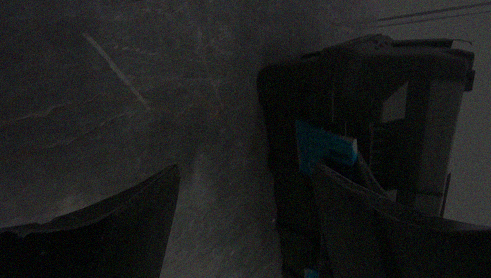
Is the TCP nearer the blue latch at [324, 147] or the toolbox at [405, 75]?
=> The blue latch
